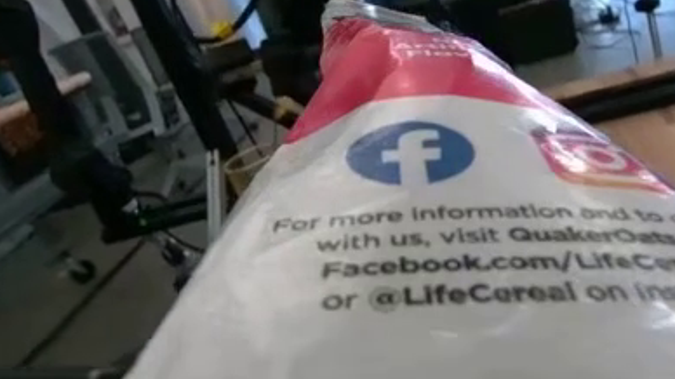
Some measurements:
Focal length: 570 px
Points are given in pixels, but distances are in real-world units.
Straight-line distance, pixel column 654, row 0 to pixel column 174, row 28: 115 cm.
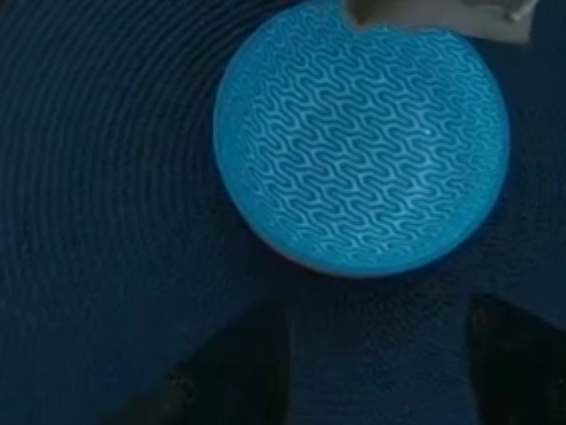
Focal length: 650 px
Straight-line distance, pixel column 337, row 311 to pixel column 131, row 59: 16 cm.
